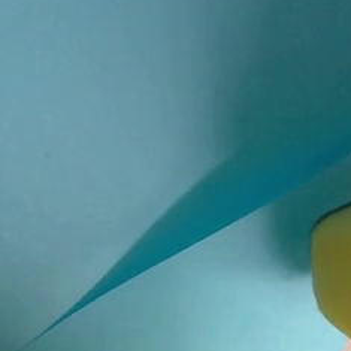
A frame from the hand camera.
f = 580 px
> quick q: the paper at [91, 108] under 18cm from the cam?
Yes.
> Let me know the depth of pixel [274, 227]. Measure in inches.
I'd estimate 4.0in.
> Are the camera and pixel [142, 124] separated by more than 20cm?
No.
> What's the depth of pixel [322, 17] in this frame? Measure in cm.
10.4cm from the camera.
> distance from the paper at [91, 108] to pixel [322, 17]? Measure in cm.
Around 4.4cm.
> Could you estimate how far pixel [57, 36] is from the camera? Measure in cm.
Estimated at 8.5cm.
